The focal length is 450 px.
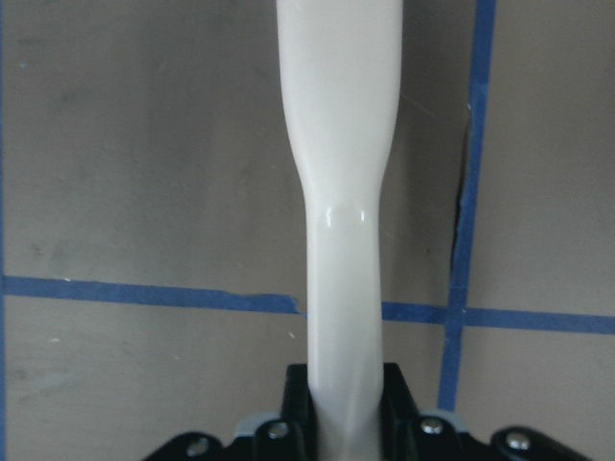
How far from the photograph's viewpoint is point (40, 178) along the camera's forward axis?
220 mm

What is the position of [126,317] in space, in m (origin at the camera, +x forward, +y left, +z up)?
(0.229, 0.094, -0.044)

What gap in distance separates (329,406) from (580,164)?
18.2 centimetres

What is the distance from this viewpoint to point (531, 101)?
0.719 feet

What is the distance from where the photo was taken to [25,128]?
21.7 centimetres

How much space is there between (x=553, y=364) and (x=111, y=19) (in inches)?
11.16

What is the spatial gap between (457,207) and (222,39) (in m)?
0.142

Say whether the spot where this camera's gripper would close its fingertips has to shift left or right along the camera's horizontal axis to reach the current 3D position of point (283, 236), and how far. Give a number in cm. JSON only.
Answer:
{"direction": "left", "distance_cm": 2.5}

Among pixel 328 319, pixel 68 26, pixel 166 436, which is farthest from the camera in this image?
pixel 166 436

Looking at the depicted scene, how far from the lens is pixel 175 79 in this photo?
0.707ft

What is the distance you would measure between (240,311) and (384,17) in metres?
0.155

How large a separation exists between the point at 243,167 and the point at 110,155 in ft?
0.214

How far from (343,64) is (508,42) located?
12.8 cm

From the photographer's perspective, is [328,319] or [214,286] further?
[214,286]

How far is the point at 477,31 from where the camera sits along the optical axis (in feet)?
0.700

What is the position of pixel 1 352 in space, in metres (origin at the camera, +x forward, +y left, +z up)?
(0.230, 0.159, -0.063)

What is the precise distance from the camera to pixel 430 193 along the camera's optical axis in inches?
8.82

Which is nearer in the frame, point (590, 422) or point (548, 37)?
point (548, 37)

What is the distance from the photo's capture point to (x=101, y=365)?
23.2 cm

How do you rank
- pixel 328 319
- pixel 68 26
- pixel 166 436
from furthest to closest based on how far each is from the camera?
1. pixel 166 436
2. pixel 68 26
3. pixel 328 319

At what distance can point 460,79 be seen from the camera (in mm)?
216

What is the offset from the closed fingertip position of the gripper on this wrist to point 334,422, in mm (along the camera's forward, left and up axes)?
(-30, 5, 2)

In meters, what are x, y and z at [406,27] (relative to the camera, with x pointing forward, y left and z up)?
(0.212, -0.047, 0.098)

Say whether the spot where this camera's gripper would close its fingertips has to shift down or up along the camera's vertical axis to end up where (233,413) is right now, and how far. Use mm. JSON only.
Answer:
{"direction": "down", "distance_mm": 39}

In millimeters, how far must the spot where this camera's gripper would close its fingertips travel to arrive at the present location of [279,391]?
85

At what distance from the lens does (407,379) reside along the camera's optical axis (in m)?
0.237

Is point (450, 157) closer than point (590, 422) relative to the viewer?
Yes
